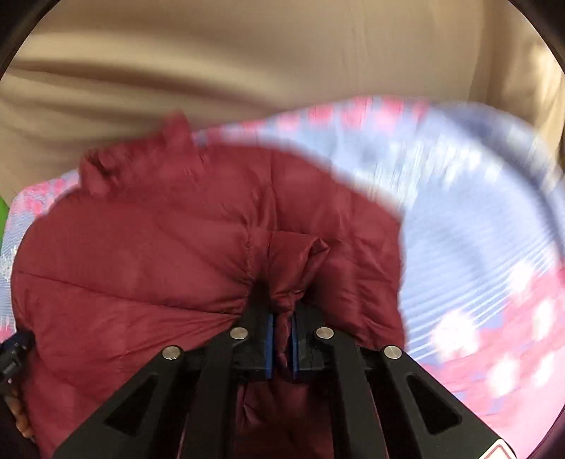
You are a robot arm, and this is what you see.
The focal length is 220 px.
1. What's the depth to pixel (152,99)?
A: 26.9 cm
B: 18.2 cm
B
2. Need the closer of pixel (455,127) and pixel (300,317) to the camera.
A: pixel (300,317)
B: pixel (455,127)
A
3. does the camera sit more than 9 cm from pixel (136,296)
A: No
B: Yes
B
4. Which is nearer to the camera, would you say: pixel (174,165) or pixel (301,327)?
A: pixel (174,165)
B: pixel (301,327)
B
